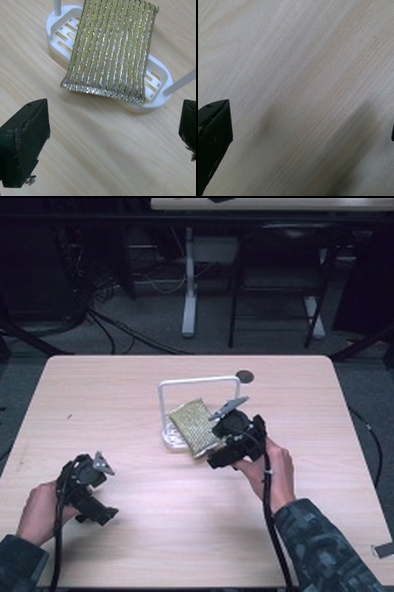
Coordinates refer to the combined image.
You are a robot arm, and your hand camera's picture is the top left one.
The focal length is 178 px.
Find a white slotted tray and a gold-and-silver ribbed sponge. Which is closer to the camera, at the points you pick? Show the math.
White slotted tray: pixel (156, 87), depth ≈ 21.7 cm
Gold-and-silver ribbed sponge: pixel (112, 49), depth ≈ 19.5 cm
Comparison: 19.5 < 21.7
Answer: gold-and-silver ribbed sponge
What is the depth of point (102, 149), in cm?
19.6
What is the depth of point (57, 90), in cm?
20.9
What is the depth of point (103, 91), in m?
0.183
